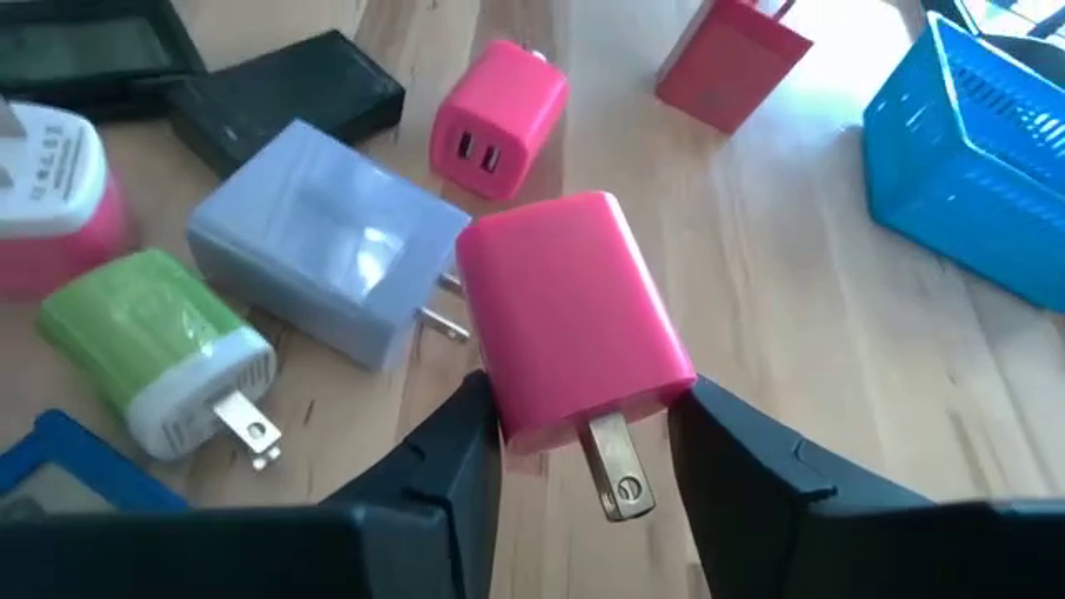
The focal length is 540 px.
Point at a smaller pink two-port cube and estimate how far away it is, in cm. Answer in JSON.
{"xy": [496, 115], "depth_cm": 16.9}
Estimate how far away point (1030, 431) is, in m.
0.243
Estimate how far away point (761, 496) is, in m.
0.067
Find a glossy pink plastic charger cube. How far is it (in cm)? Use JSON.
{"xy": [574, 316], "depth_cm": 9.0}
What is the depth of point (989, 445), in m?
0.229
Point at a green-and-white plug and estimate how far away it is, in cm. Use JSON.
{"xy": [150, 340], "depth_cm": 10.8}
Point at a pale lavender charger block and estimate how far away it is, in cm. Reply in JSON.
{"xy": [326, 250], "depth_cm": 13.4}
